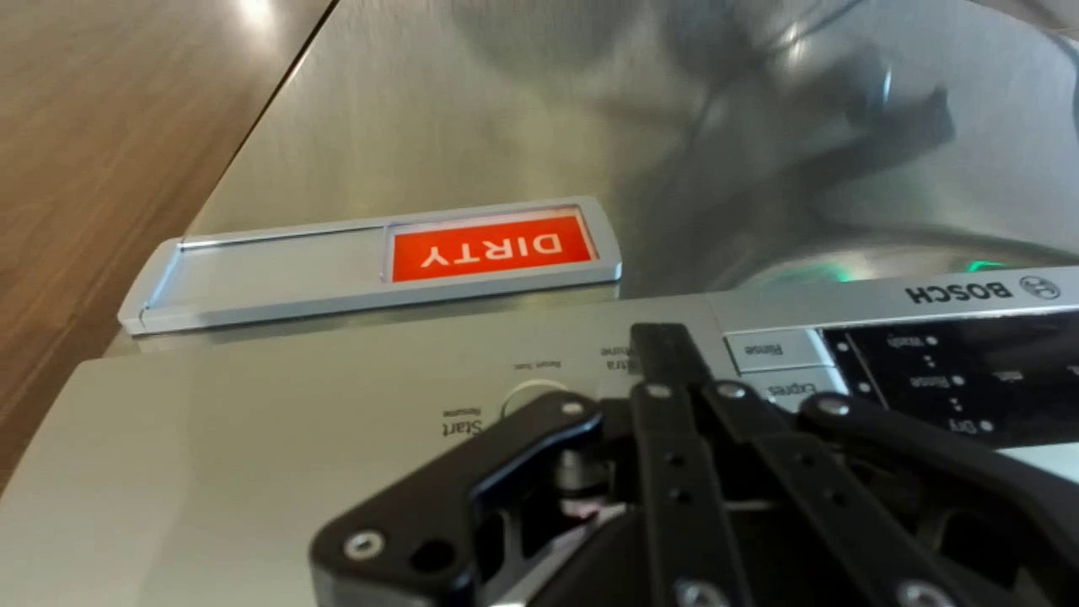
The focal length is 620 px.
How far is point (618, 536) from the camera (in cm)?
9.0
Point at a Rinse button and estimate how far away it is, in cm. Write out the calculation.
Pixel: (771, 351)
Edges: (730, 353), (824, 345)
Span in the image = √((824 - 730)² + (353 - 345)²) = 94 px
True span ≈ 2.9 cm
Depth = focal length × true span / span in the image = 620 × 2.9 / 94 = 19.1 cm
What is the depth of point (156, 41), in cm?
49.2
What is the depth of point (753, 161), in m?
0.320
